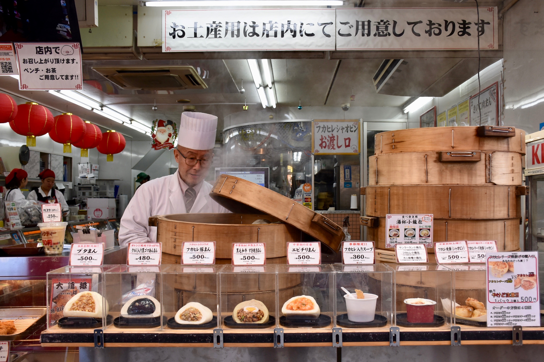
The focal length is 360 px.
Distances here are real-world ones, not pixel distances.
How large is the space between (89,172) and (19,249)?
9.06m

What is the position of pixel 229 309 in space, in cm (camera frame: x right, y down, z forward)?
(-18, 55, 152)

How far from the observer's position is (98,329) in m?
1.37

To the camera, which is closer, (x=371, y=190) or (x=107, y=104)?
(x=371, y=190)

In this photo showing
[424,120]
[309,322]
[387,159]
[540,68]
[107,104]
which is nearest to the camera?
[309,322]

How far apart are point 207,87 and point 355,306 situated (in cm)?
434

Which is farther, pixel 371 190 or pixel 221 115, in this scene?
pixel 221 115

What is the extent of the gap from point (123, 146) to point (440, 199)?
6670 millimetres

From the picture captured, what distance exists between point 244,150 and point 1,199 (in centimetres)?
435

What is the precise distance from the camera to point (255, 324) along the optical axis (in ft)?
4.55

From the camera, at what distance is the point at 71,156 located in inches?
400

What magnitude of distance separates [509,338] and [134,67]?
3.58m

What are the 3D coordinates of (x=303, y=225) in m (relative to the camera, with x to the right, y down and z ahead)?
(0.15, 0.22, 1.74)

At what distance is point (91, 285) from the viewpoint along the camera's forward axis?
1472 millimetres

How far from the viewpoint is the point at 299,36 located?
2.89m

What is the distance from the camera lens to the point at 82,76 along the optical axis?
10.3ft

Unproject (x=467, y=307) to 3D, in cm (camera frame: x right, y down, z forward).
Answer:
(80, 52, 147)

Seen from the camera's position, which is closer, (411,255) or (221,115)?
(411,255)

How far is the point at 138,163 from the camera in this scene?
12.3 m

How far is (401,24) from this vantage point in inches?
113

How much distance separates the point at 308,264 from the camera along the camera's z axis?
5.07 feet

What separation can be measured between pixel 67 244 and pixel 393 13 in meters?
3.50

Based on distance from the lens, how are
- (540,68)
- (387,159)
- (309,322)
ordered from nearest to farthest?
(309,322), (387,159), (540,68)
